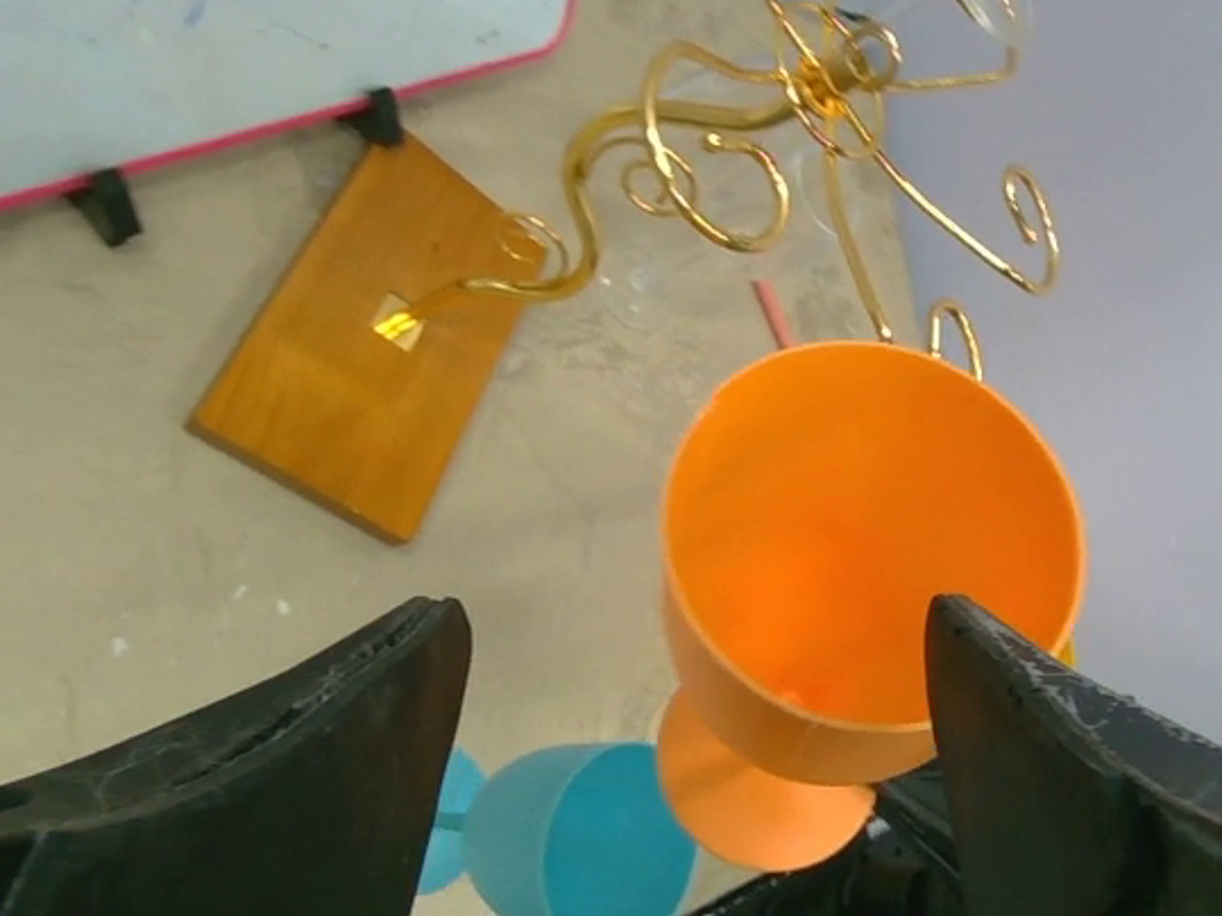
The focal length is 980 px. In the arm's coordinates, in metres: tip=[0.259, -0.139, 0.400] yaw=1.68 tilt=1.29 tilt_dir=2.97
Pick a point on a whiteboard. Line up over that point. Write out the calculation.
Whiteboard: at (26, 44)
Spot straight below the gripper: (75, 728)
Error right in the image ≈ -0.086 m
Error up in the image ≈ 0.248 m
Image right, in the arm's axes = (cos(yaw), sin(yaw)) = (cos(1.68), sin(1.68)) = (-0.109, 0.994)
Image up, in the arm's axes = (-sin(yaw), cos(yaw)) = (-0.994, -0.109)
Move = error right × image right + error up × image up = -0.086 × (-0.109, 0.994) + 0.248 × (-0.994, -0.109) = (-0.237, -0.113) m
New position = tip + move = (0.259, -0.139) + (-0.237, -0.113) = (0.022, -0.252) m
Length of the move = √((-0.237)² + (-0.113)²) = 0.263 m
Lined up already (within 0.02 m)? 0.263 ≥ 0.02, so no
